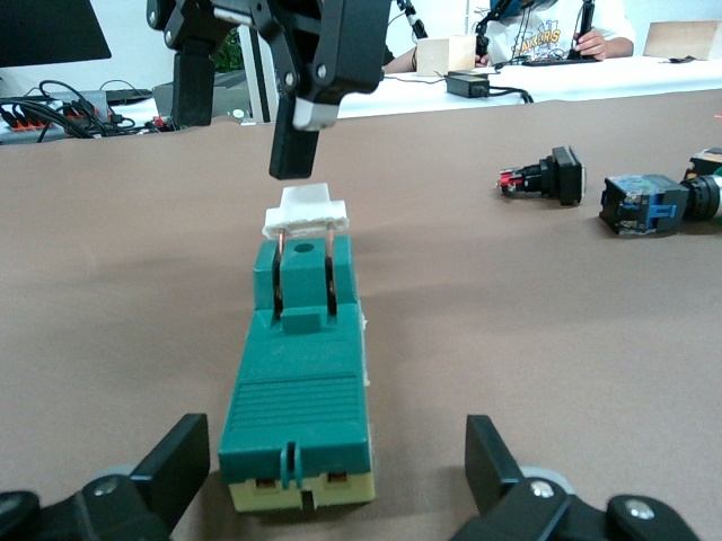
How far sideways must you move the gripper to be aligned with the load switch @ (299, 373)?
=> left: 1.1 cm
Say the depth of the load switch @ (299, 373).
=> about 14.5 cm
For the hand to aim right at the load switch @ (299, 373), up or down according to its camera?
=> up
